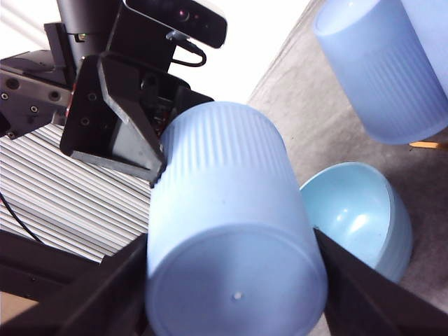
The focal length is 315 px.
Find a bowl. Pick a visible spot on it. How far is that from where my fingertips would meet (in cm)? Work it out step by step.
Where the fingertips would meet: pixel (232, 242), depth ≈ 12.3 cm
Bowl: pixel (357, 209), depth ≈ 28.0 cm
Forward = object depth - fingertip depth = 28.0 - 12.3 = 15.7 cm
Right of the fingertips ≈ 11.3 cm
Down from the fingertips ≈ 0.8 cm
Straight-line distance = √(forward² + right² + down²) = √(15.7² + 11.3² + 0.8²) = 19.4 cm
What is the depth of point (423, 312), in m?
0.070
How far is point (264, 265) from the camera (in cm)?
8.8
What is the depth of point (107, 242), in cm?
96.4
